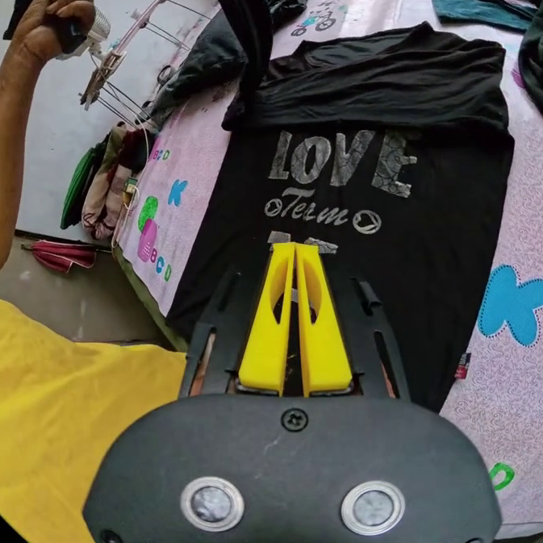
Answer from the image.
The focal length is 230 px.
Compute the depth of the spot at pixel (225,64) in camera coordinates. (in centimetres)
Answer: Close to 43.8 centimetres.
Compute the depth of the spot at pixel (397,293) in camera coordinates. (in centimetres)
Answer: Depth: 23.3 centimetres.
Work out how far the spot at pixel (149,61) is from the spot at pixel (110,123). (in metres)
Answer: They're about 0.552 metres apart.
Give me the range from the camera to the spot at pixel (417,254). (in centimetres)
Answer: The camera is 22.2 centimetres from the spot at pixel (417,254).
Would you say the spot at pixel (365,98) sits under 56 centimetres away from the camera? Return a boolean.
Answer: true
